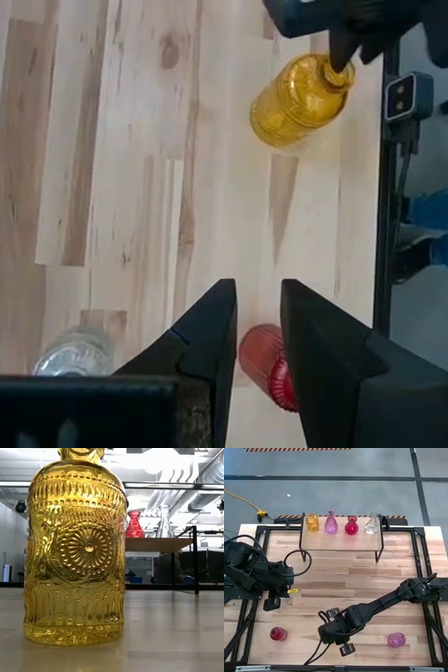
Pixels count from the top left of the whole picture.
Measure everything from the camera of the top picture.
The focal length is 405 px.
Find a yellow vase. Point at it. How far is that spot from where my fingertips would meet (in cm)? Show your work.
Where the fingertips would meet: pixel (264, 298), depth ≈ 11.0 cm
Yellow vase: pixel (299, 101), depth ≈ 34.4 cm
Forward = object depth - fingertip depth = 34.4 - 11.0 = 23.4 cm
Right of the fingertips ≈ 5.2 cm
Down from the fingertips ≈ -12.7 cm
Distance = sqrt(forward^2 + right^2 + down^2) = sqrt(23.4^2 + 5.2^2 + (-12.7)^2) = 27.1 cm
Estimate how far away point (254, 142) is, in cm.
43.4
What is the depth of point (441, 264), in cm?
132.6
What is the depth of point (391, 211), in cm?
47.4
